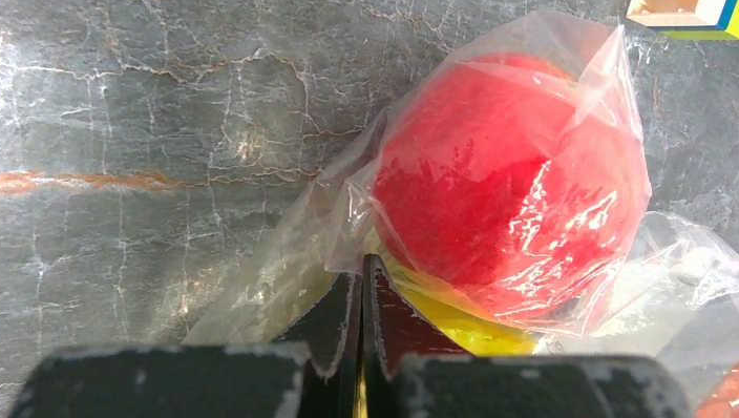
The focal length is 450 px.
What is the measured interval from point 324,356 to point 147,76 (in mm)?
96

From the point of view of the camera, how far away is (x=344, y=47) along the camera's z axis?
0.151 meters

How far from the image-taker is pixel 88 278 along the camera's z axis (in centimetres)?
13.4

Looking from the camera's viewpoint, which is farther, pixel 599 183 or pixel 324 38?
pixel 324 38

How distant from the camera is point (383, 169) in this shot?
12.5 cm

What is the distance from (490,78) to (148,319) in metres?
0.129

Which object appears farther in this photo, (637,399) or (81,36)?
(81,36)

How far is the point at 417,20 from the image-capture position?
0.160 m

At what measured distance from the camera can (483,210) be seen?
0.113 m

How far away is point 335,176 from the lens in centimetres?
16.4

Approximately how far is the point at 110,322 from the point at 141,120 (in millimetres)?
65

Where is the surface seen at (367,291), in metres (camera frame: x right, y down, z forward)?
(0.000, 0.020, 0.112)

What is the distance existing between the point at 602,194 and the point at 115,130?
0.132 metres

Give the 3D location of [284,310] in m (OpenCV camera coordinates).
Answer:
(-0.032, 0.038, 0.170)

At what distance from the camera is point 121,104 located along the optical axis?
0.407ft

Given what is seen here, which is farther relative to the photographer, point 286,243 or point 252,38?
point 286,243

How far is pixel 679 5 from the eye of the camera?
196 millimetres

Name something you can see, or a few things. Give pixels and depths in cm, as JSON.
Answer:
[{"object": "red round fruit", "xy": [510, 209], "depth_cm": 11.1}]
